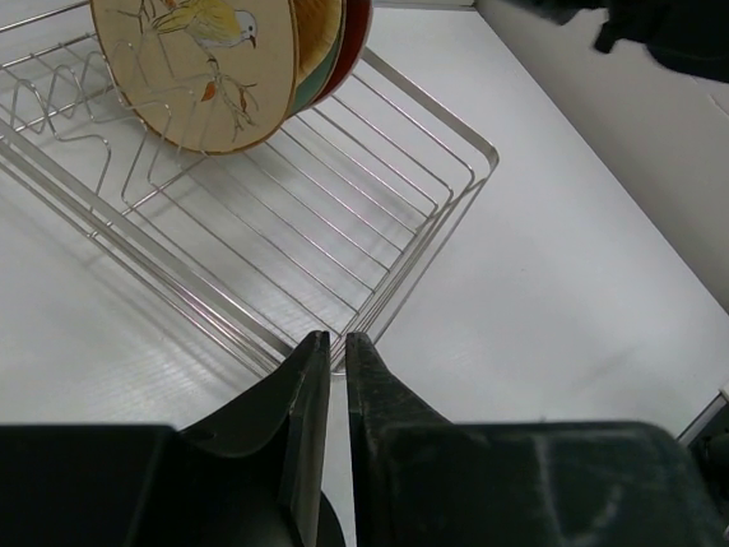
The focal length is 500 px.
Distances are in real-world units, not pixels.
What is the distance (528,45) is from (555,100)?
11.3cm

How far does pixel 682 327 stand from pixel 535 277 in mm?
239

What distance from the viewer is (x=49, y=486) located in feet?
0.102

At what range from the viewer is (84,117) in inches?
17.54

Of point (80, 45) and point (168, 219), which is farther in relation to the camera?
point (80, 45)

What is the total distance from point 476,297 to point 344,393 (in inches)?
7.60

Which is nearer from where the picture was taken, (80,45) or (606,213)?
(80,45)

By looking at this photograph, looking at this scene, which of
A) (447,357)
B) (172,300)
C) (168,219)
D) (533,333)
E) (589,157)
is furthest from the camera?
(589,157)

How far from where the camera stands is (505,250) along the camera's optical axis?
0.589 meters

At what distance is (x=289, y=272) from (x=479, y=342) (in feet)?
0.659

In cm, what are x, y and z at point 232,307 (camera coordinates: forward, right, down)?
(38.9, -10.4, 2.7)

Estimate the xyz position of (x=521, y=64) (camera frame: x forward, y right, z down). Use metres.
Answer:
(0.907, 0.283, -0.376)

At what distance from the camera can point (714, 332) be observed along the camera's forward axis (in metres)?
0.681

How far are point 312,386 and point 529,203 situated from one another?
23.95 inches

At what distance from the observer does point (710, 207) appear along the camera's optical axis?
744mm

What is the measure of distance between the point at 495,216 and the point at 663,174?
0.358 m

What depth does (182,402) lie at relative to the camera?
0.353 metres

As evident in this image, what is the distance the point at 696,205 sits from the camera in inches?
29.79

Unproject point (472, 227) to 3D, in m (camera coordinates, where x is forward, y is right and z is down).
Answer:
(0.585, 0.125, -0.053)

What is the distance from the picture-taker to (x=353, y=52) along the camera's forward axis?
433 millimetres

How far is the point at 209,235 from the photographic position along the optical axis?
0.435 m

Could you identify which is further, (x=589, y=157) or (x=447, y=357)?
(x=589, y=157)

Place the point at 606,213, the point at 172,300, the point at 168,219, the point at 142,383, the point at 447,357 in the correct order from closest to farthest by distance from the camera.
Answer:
the point at 142,383, the point at 172,300, the point at 168,219, the point at 447,357, the point at 606,213
